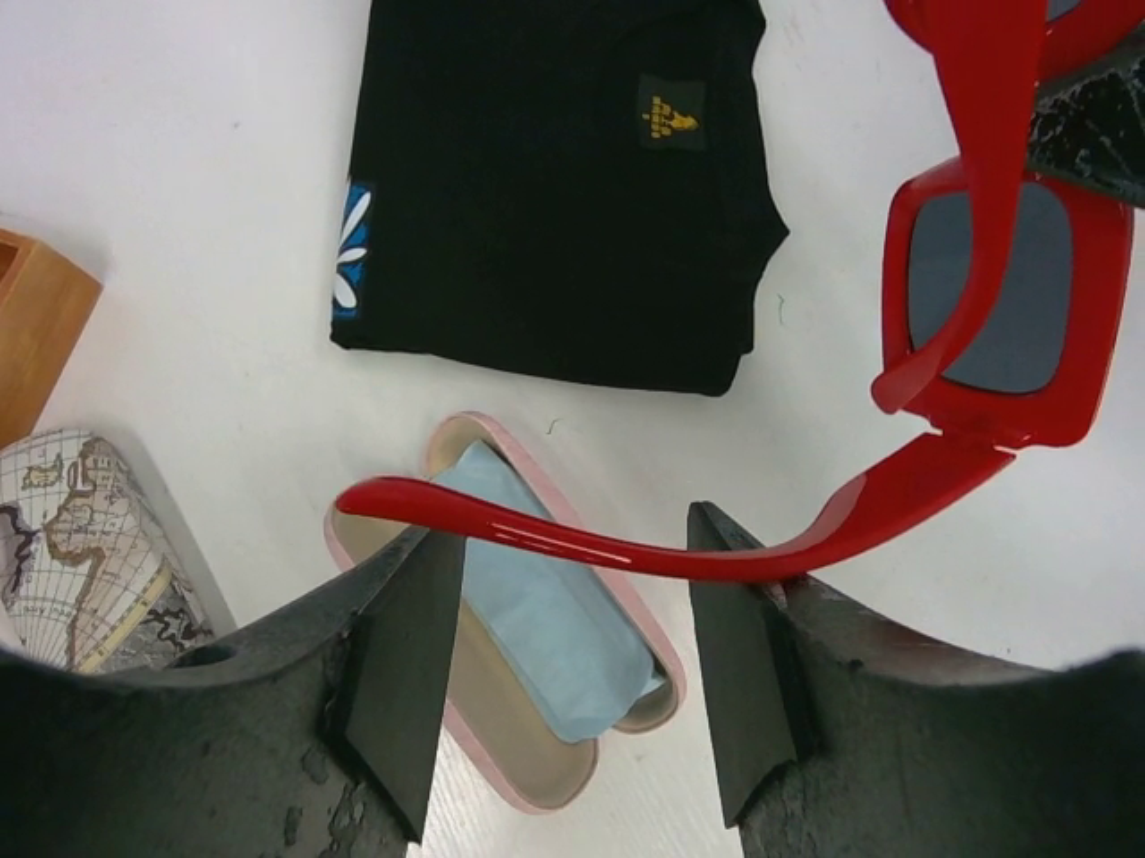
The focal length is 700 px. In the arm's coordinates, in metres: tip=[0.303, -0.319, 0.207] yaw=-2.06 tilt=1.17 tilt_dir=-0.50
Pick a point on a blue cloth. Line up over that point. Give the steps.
Blue cloth: at (562, 633)
Where the gripper would land: (567, 577)
Offset right in the picture ≈ -0.002 m
Offset up in the picture ≈ -0.024 m
Picture right, in the arm's axes = (cos(yaw), sin(yaw)) = (cos(-2.06), sin(-2.06)) = (-0.470, -0.883)
Picture up, in the arm's axes = (-sin(yaw), cos(yaw)) = (0.883, -0.470)
Move = offset right * picture right + offset up * picture up = -0.002 * (-0.470, -0.883) + (-0.024) * (0.883, -0.470) = (-0.020, 0.013) m
Goal = tip + move = (0.303, -0.319) + (-0.020, 0.013) = (0.283, -0.306) m
Distance to move = sqrt((-0.020)^2 + 0.013^2) = 0.024 m
Lined up to begin with (within 0.02 m)? 0.024 >= 0.02, so no
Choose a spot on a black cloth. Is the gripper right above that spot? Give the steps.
Black cloth: at (575, 222)
Where the gripper would land: (567, 577)
Offset right in the picture ≈ 0.004 m
Offset up in the picture ≈ 0.175 m
Picture right, in the arm's axes = (cos(yaw), sin(yaw)) = (cos(-2.06), sin(-2.06)) = (-0.470, -0.883)
Picture up, in the arm's axes = (-sin(yaw), cos(yaw)) = (0.883, -0.470)
Move = offset right * picture right + offset up * picture up = 0.004 * (-0.470, -0.883) + 0.175 * (0.883, -0.470) = (0.153, -0.086) m
Goal = tip + move = (0.303, -0.319) + (0.153, -0.086) = (0.456, -0.405) m
Distance to move = sqrt(0.153^2 + (-0.086)^2) = 0.176 m
Lined up (within 0.02 m)? 0.176 >= 0.02, so no
